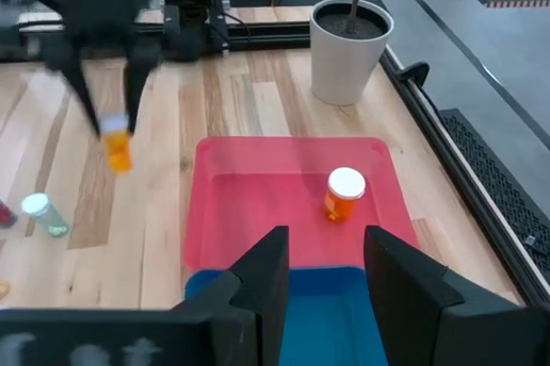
How far ahead of your fingertips is the pink bin at pixel (260, 175), counting only the way the gripper faces?
(A) 40.3 cm (B) 78.1 cm (C) 151.4 cm
=> (A) 40.3 cm
How far forward is the blue bin at pixel (332, 337), measured from the fingertips along where the gripper points?
(A) 19.7 cm (B) 31.8 cm
=> (A) 19.7 cm
Alignment to the blue bin at pixel (332, 337), two components please: lateral and vertical.
(A) right: 3.6 cm, up: 23.9 cm (B) right: 3.6 cm, down: 23.9 cm (C) left: 3.6 cm, down: 23.9 cm (D) left: 3.6 cm, up: 23.9 cm
=> (B) right: 3.6 cm, down: 23.9 cm
Work out how far left or right the pink bin at pixel (260, 175) is from the claw.
(A) right: 5.5 cm (B) left: 5.5 cm
=> (B) left: 5.5 cm
